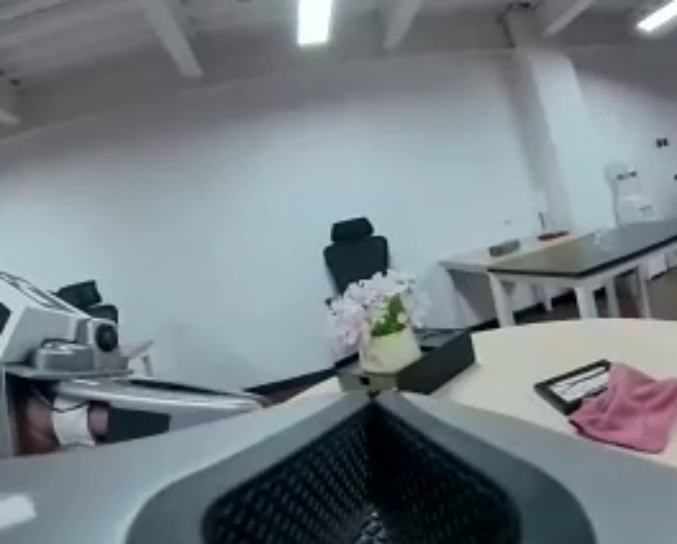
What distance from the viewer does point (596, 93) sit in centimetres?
315.2

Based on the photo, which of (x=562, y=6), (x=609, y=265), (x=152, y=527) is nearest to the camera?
(x=152, y=527)

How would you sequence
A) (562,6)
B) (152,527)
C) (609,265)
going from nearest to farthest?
(152,527)
(609,265)
(562,6)

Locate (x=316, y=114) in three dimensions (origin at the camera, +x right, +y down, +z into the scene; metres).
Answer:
(-0.194, -1.271, 2.968)

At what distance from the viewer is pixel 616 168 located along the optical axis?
123.54 inches

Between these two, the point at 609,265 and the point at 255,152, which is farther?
the point at 255,152

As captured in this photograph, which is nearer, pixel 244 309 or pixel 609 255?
pixel 609 255

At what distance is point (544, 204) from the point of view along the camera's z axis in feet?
10.32

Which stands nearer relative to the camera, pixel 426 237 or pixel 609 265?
pixel 609 265

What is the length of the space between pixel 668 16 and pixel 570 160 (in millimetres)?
1555

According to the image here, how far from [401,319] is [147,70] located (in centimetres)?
313.1

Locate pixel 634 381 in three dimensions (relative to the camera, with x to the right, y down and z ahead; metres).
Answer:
(0.416, 0.171, 0.461)

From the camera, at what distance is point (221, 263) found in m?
2.96

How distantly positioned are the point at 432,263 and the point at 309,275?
1029mm

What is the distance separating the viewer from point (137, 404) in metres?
0.18

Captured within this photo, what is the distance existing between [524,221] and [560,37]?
193.1cm

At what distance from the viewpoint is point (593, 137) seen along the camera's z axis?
117.23 inches

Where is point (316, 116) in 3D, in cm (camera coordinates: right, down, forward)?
(-19.4, -124.9, 297.0)

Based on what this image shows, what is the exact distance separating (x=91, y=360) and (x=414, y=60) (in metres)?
3.47

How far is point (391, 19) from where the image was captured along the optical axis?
2572 millimetres

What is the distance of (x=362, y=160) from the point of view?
3.05 m

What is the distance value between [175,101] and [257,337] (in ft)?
6.47

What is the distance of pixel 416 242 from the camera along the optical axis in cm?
316.2
